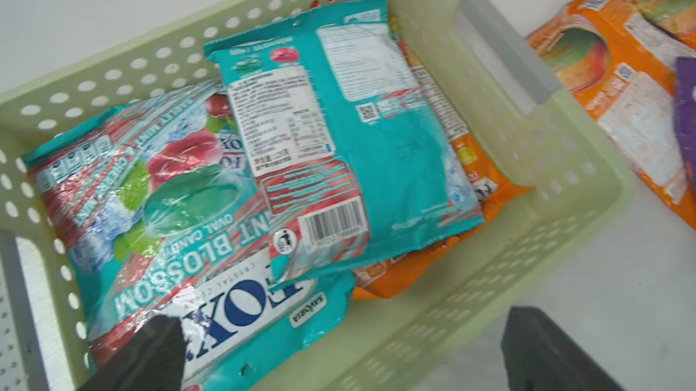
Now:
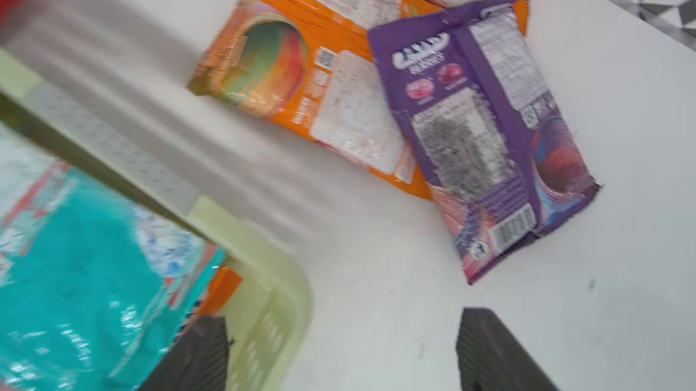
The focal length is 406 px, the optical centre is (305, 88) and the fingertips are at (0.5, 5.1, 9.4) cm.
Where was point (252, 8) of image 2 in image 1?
[570, 18]
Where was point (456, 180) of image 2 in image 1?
out of view
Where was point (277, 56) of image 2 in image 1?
[585, 55]
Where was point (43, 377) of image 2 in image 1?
[368, 187]
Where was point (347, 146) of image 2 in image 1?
[627, 143]
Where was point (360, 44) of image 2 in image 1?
[658, 72]
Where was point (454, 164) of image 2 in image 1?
out of view
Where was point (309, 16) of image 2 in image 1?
[617, 38]
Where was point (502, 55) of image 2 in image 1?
out of view
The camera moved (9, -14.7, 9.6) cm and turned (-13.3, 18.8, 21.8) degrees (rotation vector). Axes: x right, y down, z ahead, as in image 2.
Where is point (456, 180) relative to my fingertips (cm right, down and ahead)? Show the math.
Match in image 1: out of view, so can't triangulate
Estimated depth ≈ 26.4 cm
Right of the camera ≈ 9.7 cm
Down from the camera ≈ 5.6 cm
Offset = (right, down, depth) - fingertips = (9.7, 5.6, 26.4) - (0.5, 5.1, 9.4) = (9.2, 0.5, 17.0) cm
Between the fingers? no
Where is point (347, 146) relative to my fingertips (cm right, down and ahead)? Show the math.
Match in image 1: (627, 143)
Lens distortion: small
Without the rotation = (627, 143) rotated by (13.3, -18.8, -21.8) degrees = (438, -34)
Shift in y = -34 - 146 = -180 px
Pixels from centre = -34 - 88 = -122 px
Depth = (focal length * move down - pixels from centre * move ahead) / shift = (406 * (-14.7) - (-122) * 9.6) / (-180) = (-5968.2 - (-1171.2)) / (-180) = -4797 / (-180) = 26.6 cm
Right of the camera ≈ 2.7 cm
Down from the camera ≈ 3.5 cm
Offset = (right, down, depth) - fingertips = (2.7, 3.5, 26.6) - (0.5, 5.1, 9.4) = (2.2, -1.6, 17.2) cm
Between the fingers? no
